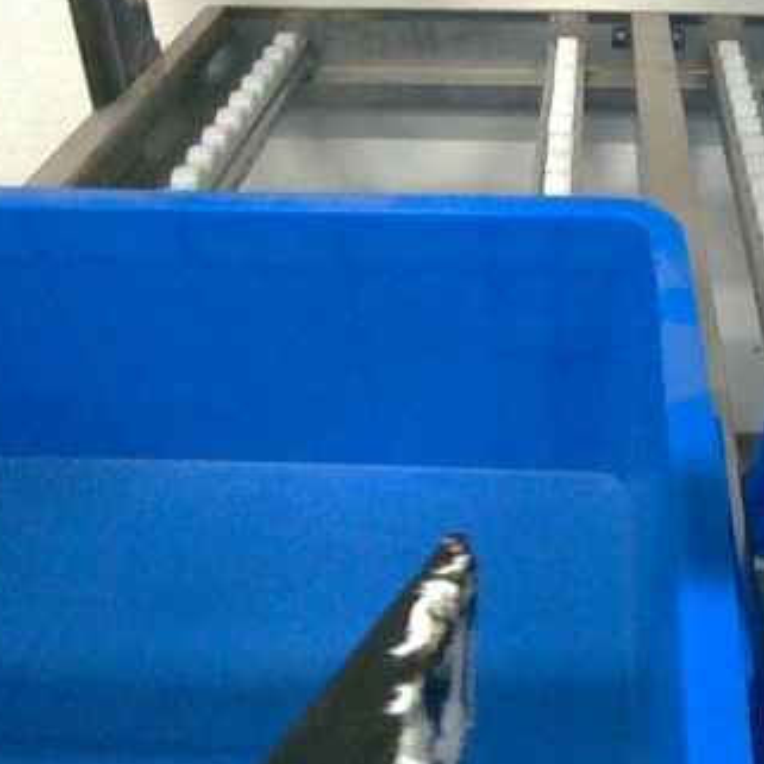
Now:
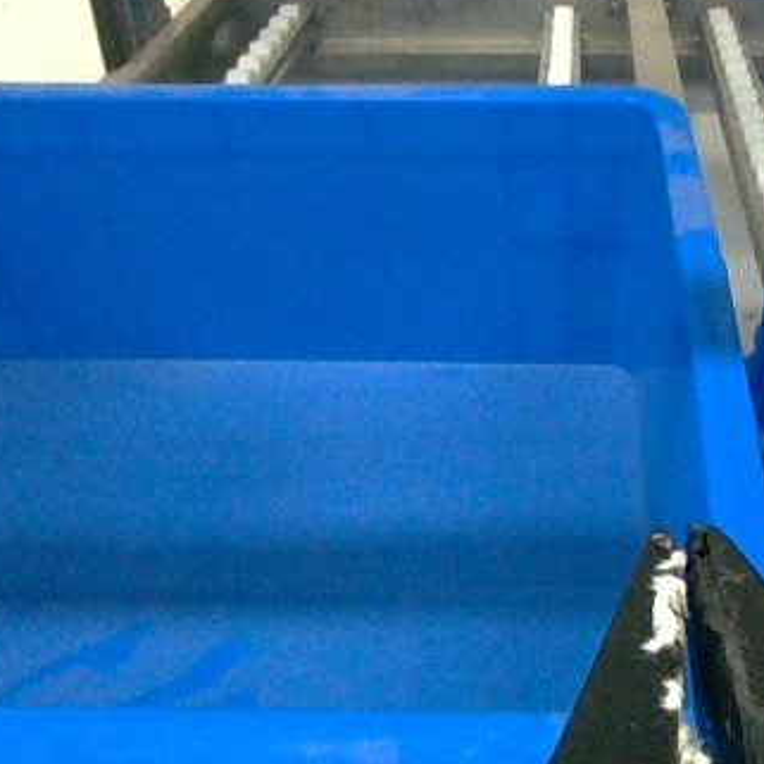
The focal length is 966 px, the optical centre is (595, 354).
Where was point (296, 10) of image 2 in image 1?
[292, 39]
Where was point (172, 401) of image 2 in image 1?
[140, 508]
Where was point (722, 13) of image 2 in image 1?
[732, 46]
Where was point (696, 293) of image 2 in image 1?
[684, 485]
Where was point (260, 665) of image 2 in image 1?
out of view
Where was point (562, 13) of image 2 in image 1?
[567, 44]
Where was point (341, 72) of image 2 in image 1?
[338, 102]
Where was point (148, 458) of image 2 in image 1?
[112, 576]
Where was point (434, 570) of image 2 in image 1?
hidden
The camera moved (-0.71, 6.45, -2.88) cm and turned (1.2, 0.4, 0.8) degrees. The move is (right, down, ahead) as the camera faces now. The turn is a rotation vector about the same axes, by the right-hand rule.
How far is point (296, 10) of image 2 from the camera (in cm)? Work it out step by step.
Same point in image 1: (292, 39)
Lens distortion: small
Without the rotation = (292, 39) rotated by (-1.2, -0.4, -0.8) degrees = (282, 65)
Disparity in y = 65 - 10 = 55 px
Pixels from centre = 65 - 354 = -289 px
Depth = (focal length * move down - pixels from centre * move ahead) / disparity = (966 * 6.45 - (-289) * (-2.88)) / 55 = (6230.7 - 832.32) / 55 = 5398.38 / 55 = 98.2 cm
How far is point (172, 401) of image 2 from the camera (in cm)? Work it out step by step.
Same point in image 1: (140, 508)
Lens distortion: small
Without the rotation = (140, 508) rotated by (-1.2, -0.4, -0.8) degrees = (132, 536)
Disparity in y = 536 - 401 = 135 px
Pixels from centre = 536 - 354 = 182 px
Depth = (focal length * move down - pixels from centre * move ahead) / disparity = (966 * 6.45 - 182 * (-2.88)) / 135 = (6230.7 - (-524.16)) / 135 = 6754.86 / 135 = 50.0 cm
